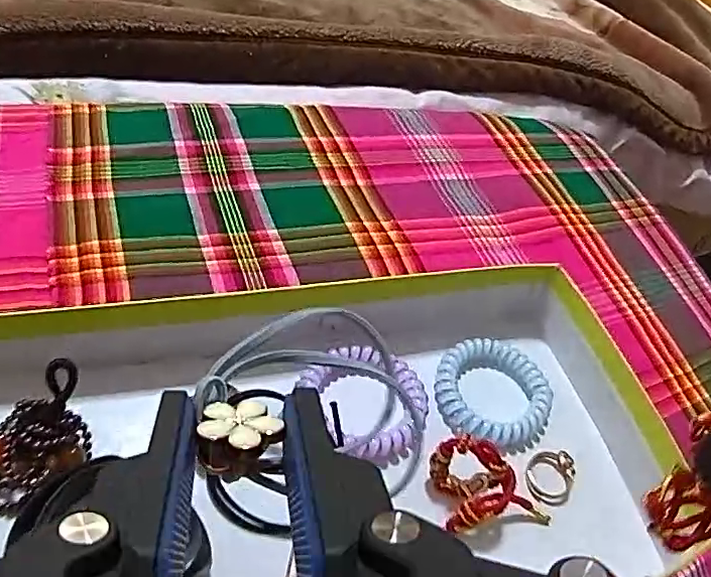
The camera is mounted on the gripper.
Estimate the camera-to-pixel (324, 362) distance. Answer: Approximately 0.245 m.
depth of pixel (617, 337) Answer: Close to 0.316 m.
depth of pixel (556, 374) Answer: Approximately 0.286 m.
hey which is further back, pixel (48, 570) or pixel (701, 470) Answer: pixel (701, 470)
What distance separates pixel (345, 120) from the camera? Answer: Close to 0.385 m.
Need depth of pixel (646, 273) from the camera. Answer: Its depth is about 0.365 m.
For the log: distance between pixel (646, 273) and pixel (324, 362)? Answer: roughly 0.235 m
